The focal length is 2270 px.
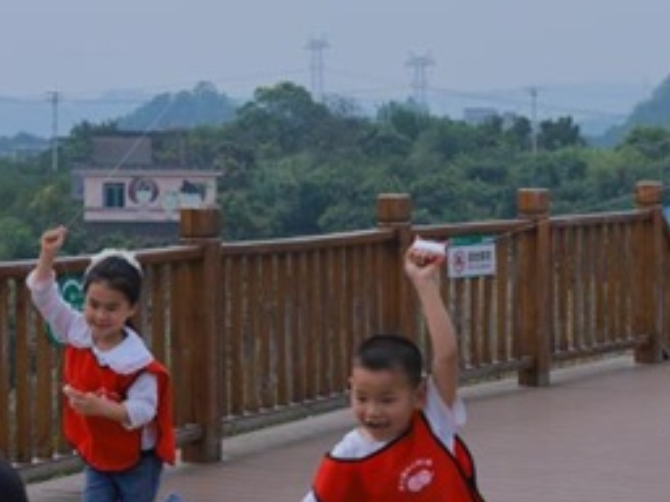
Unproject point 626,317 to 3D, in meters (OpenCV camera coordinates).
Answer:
(2.04, 0.47, 15.80)

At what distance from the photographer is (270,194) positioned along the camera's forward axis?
20.4 metres

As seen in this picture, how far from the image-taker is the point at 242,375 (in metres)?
11.5

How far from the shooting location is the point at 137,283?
769 centimetres

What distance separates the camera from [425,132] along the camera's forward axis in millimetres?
23677

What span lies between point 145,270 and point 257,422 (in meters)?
1.47

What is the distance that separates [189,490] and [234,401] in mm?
1182

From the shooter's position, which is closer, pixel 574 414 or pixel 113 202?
pixel 574 414

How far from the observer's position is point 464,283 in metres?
13.8

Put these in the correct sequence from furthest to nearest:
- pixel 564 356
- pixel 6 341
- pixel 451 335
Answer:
pixel 564 356 → pixel 6 341 → pixel 451 335

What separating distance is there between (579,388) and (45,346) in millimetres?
5441

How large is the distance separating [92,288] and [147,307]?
9.92 ft

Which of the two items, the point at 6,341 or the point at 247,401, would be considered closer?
the point at 6,341

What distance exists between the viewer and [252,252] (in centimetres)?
1134

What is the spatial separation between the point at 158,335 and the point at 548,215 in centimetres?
448

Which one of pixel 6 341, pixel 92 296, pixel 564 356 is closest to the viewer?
pixel 92 296

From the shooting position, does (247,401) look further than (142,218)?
No

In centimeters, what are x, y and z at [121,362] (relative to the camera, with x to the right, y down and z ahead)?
(-71, 37, 765)

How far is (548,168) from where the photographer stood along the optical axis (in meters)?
19.1

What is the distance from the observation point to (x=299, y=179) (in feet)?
67.6

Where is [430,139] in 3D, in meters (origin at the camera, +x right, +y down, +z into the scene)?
(0.97, -1.13, 23.08)

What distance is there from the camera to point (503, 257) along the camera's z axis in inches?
560

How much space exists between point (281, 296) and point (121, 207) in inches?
207
